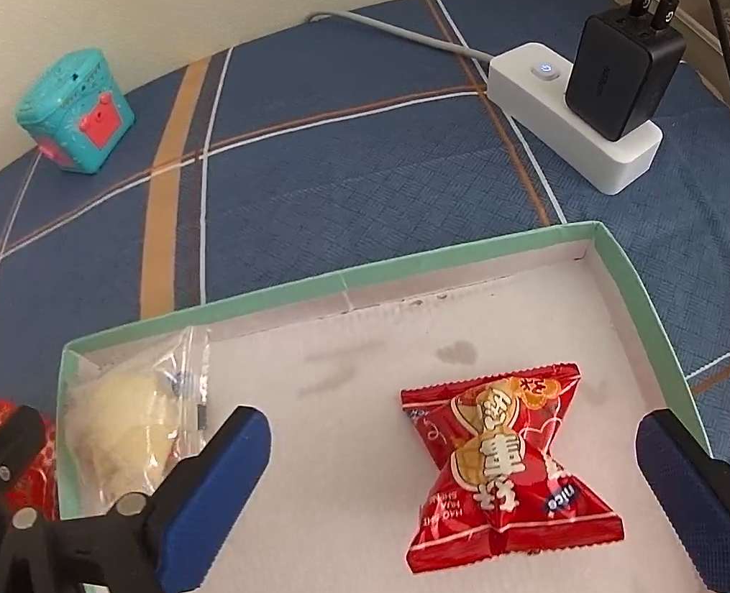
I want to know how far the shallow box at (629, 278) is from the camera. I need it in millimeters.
Around 168 mm.
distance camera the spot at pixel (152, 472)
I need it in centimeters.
Maybe 15.8 cm.
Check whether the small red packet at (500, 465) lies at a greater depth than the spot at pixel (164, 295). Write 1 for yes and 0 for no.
0
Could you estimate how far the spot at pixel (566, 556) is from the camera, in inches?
That's 5.8 in.
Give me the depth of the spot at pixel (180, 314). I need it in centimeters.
Around 20.0 cm.
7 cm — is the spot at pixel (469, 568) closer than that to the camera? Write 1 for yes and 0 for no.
0
